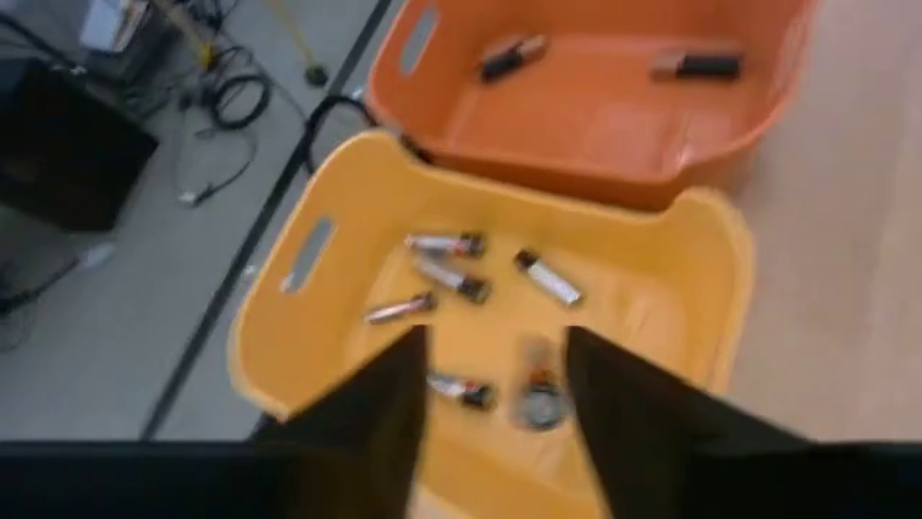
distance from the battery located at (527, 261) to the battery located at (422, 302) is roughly 6.6 cm
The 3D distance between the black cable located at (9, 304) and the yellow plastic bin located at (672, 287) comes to 263.1 cm.
